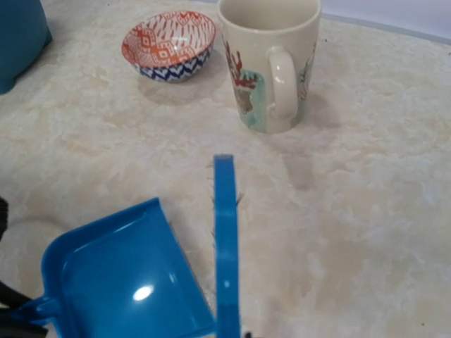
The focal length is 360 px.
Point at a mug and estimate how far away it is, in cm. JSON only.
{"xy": [270, 35], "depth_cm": 27.4}
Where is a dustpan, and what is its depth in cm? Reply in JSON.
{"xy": [120, 279], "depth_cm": 29.4}
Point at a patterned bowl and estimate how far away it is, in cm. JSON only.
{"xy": [166, 47], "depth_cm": 47.2}
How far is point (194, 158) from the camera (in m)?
0.382
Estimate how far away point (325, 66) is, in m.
0.442
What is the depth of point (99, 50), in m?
0.519
